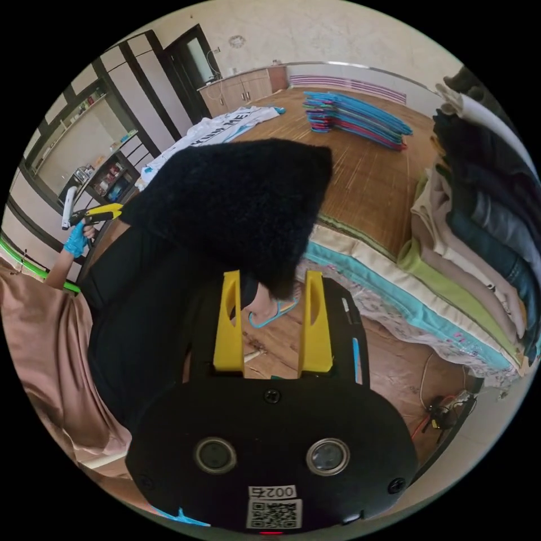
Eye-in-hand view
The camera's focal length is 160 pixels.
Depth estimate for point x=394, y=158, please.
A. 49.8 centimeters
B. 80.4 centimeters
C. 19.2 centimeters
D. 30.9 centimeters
D
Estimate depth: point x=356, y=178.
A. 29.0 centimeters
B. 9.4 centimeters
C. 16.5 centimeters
A
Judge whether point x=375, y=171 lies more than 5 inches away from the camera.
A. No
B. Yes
B
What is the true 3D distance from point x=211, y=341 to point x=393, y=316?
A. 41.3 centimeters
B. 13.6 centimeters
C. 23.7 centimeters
A
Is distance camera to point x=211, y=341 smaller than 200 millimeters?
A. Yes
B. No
A
